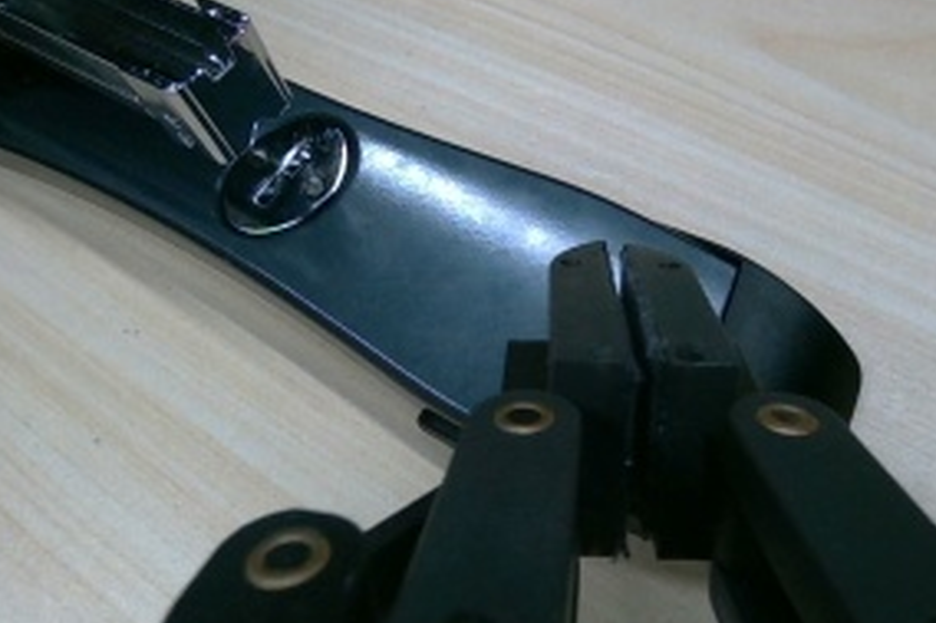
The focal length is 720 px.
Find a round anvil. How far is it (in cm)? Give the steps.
Location: (285, 173)
Opposite edges: (228, 222), (346, 133)
Apparent size = √((346 - 228)² + (222 - 133)²) = 148 px
Real size ≈ 2.7 cm
Distance from the camera = focal length × real size / apparent size = 720 × 2.7 / 148 = 13.1 cm
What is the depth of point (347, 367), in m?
0.132
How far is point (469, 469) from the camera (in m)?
0.062
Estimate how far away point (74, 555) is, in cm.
11.9
